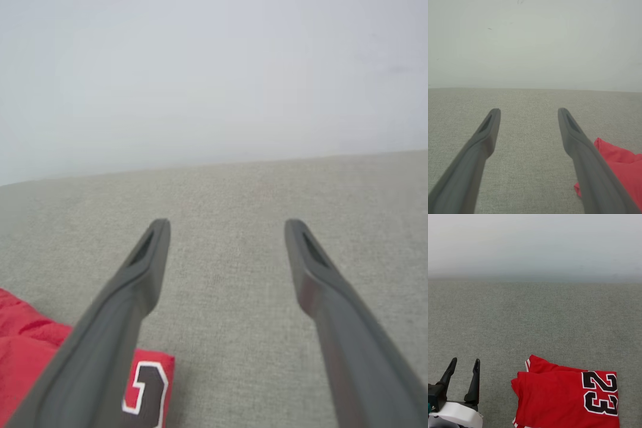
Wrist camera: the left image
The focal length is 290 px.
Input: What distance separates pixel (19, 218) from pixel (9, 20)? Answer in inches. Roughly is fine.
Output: 17 inches.
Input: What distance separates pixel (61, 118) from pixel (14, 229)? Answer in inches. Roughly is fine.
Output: 14 inches.
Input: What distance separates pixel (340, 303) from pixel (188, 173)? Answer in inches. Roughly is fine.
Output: 16 inches.
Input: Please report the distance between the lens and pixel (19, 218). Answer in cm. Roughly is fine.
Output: 45 centimeters.
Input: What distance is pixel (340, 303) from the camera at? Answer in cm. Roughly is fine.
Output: 7 centimeters.
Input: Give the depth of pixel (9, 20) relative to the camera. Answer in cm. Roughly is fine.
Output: 57 centimeters.
